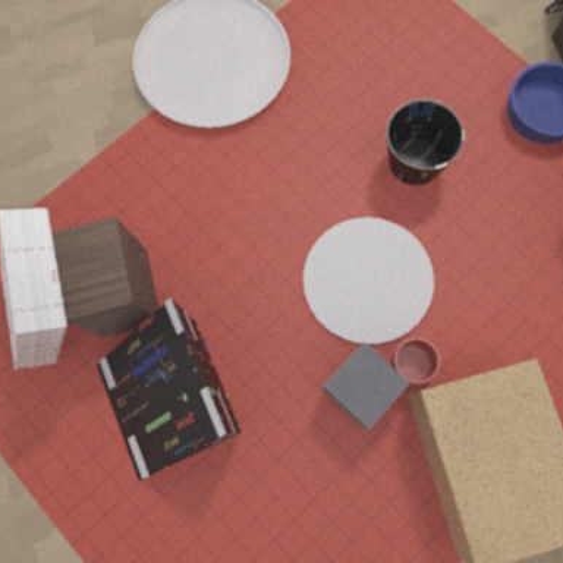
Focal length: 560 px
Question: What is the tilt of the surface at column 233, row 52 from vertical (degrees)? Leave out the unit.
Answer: 90

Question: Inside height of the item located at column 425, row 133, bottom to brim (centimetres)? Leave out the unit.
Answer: 5

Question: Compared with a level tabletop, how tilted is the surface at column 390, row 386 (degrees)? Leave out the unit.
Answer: 0

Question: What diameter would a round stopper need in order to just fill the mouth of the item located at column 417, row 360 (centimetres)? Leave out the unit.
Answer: 3

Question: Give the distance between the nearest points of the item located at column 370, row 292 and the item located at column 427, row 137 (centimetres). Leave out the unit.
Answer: 4

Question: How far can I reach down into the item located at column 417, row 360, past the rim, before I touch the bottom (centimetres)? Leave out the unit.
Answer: 2

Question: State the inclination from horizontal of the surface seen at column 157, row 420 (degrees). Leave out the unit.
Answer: 44

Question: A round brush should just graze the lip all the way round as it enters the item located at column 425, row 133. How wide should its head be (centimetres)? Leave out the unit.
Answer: 6

